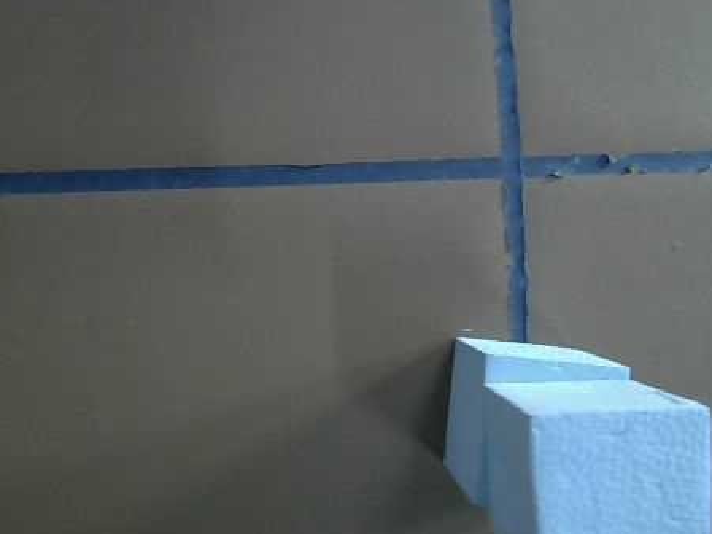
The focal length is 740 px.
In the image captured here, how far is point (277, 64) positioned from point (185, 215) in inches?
3.19

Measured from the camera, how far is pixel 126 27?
0.33 m

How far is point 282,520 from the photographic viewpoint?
34.5cm

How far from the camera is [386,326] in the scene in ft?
1.14

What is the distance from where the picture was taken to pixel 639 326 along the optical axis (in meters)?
0.36

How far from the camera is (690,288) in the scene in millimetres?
360

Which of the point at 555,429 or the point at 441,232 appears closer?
the point at 555,429

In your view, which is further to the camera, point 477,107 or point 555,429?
point 477,107

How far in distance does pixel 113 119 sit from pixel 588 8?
228mm

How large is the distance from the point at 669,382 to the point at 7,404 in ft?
1.02

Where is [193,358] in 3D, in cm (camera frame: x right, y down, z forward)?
(-7.5, 4.2, 34.0)

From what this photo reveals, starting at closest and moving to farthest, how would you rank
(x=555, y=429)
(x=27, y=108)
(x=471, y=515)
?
1. (x=555, y=429)
2. (x=27, y=108)
3. (x=471, y=515)

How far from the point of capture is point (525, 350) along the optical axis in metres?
0.32

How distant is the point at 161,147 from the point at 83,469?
0.15 m

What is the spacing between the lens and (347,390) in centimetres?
34.7

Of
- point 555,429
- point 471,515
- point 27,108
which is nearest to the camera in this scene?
point 555,429

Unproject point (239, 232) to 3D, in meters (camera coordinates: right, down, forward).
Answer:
(-0.054, -0.016, 0.341)

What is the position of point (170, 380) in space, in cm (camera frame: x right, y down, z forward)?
(-8.5, 5.2, 34.0)

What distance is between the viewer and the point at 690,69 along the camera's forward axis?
357 millimetres

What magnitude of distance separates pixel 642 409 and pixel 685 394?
146mm

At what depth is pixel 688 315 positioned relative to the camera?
0.36 meters

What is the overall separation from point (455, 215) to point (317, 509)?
0.15 m
